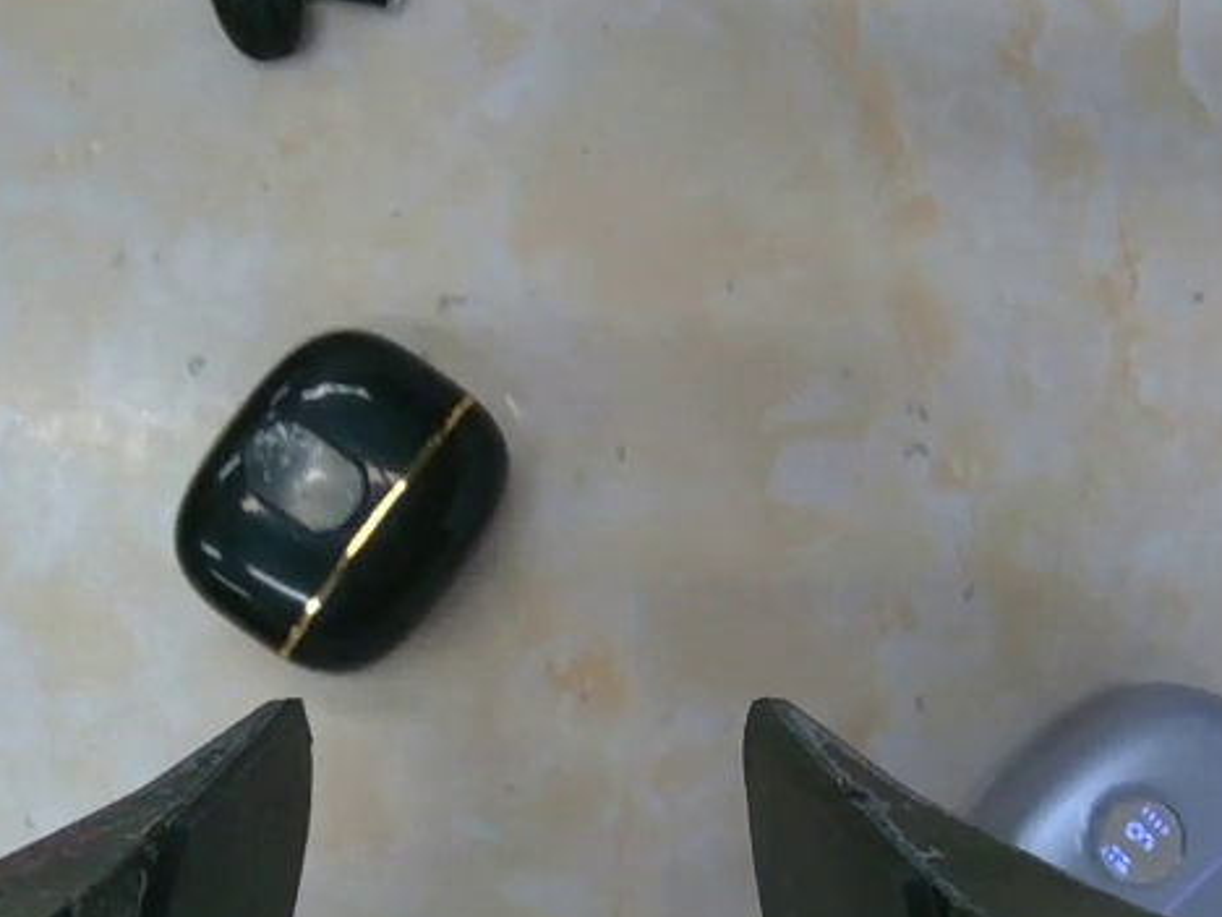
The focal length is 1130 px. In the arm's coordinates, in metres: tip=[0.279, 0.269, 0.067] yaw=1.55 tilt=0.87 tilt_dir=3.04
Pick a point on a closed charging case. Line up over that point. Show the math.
Closed charging case: at (340, 500)
Going straight down, the gripper lands at: (504, 694)
Error right in the image: about -0.027 m
Error up in the image: about 0.032 m
Image right, in the arm's axes = (cos(yaw), sin(yaw)) = (cos(1.55), sin(1.55)) = (0.021, 1.000)
Image up, in the arm's axes = (-sin(yaw), cos(yaw)) = (-1.000, 0.021)
Move = error right * image right + error up * image up = -0.027 * (0.021, 1.000) + 0.032 * (-1.000, 0.021) = (-0.033, -0.026) m
Target = tip + move = (0.279, 0.269) + (-0.033, -0.026) = (0.246, 0.243) m
Length of the move = sqrt((-0.033)^2 + (-0.026)^2) = 0.042 m
Lined up before moving (within 0.02 m)? 0.042 >= 0.02, so no
